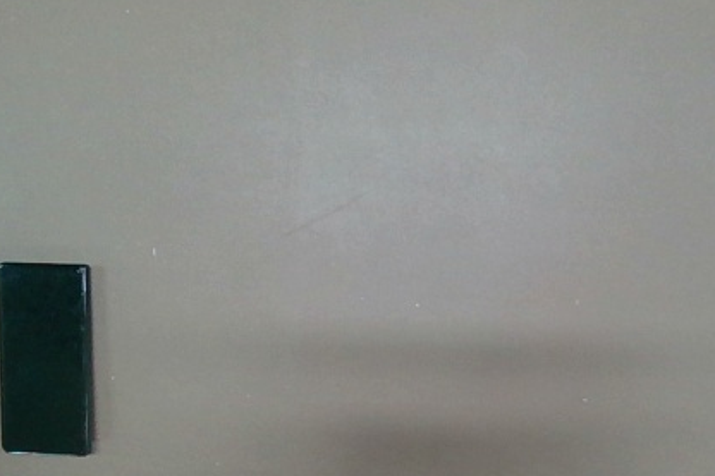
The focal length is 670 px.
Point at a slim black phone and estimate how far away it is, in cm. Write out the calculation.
Location: (45, 327)
Endpoints: (43, 264), (47, 453)
Apparent size = √((47 - 43)² + (453 - 264)²) = 189 px
Physical size ≈ 15.5 cm
Depth = focal length · physical size / apparent size = 670 · 15.5 / 189 = 54.9 cm
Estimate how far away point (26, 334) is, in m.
0.533
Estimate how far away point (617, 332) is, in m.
0.533
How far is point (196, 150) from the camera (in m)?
0.521
